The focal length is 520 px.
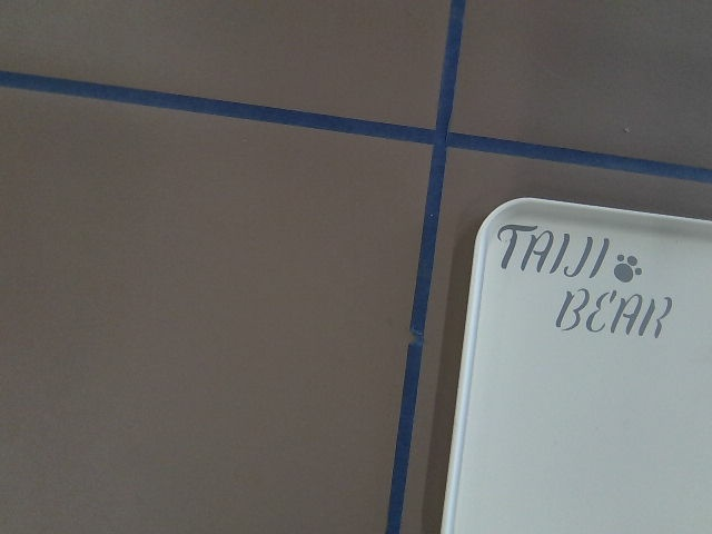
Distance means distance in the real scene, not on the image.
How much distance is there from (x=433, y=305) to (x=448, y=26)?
0.188 meters

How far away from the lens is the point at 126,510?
34.2 centimetres

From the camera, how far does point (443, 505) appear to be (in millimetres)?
353

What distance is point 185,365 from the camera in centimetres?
34.2

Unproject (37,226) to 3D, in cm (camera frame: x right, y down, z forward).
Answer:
(-20.7, -2.8, 33.4)

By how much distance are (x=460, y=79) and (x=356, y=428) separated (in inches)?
9.68

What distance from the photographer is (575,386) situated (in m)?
0.357

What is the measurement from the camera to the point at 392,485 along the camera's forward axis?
35.3 centimetres

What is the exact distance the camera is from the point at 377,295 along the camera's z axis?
349 millimetres

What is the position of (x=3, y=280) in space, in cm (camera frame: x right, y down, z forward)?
(-22.8, 0.7, 33.4)

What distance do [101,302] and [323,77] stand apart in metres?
0.207

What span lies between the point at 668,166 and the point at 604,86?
7.1 centimetres

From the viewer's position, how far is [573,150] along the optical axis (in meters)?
0.355

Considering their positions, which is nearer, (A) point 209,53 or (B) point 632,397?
(A) point 209,53

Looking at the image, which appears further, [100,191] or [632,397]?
[632,397]

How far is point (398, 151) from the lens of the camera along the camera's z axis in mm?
347

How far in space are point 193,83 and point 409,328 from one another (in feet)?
0.708

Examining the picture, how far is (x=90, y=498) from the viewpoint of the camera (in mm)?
341

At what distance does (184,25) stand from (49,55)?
0.088m

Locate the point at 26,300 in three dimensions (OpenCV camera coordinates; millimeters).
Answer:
(-214, 20, 335)
